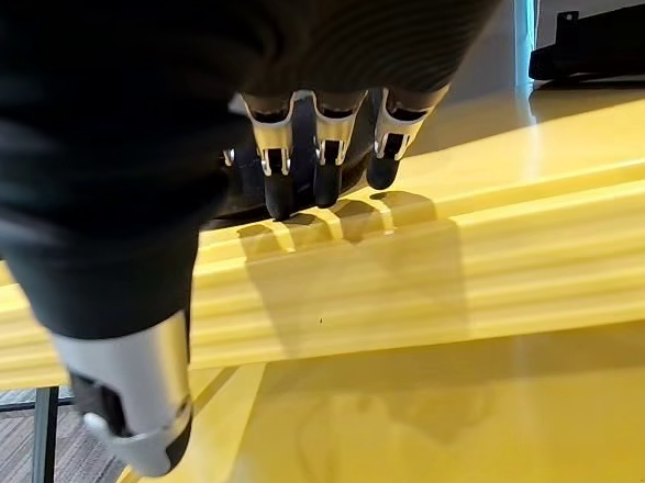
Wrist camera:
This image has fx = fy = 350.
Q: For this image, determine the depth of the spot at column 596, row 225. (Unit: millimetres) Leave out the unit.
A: 109
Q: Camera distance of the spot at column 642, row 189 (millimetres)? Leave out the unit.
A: 104
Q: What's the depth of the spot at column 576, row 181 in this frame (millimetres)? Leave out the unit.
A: 121
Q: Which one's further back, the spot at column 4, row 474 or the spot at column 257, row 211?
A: spot at column 4, row 474
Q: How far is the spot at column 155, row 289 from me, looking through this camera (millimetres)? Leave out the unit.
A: 59
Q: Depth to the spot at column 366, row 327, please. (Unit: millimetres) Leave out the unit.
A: 133
